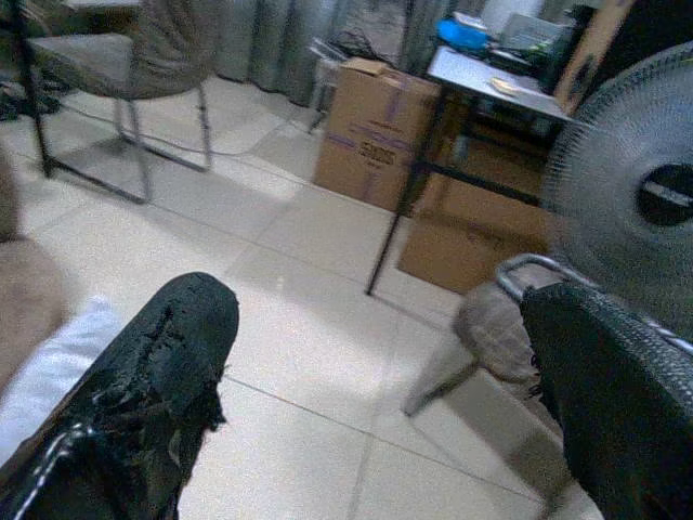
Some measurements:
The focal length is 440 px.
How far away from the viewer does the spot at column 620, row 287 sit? About 83 cm.
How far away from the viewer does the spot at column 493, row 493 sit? About 97 cm.
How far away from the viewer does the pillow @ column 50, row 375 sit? About 55 cm.
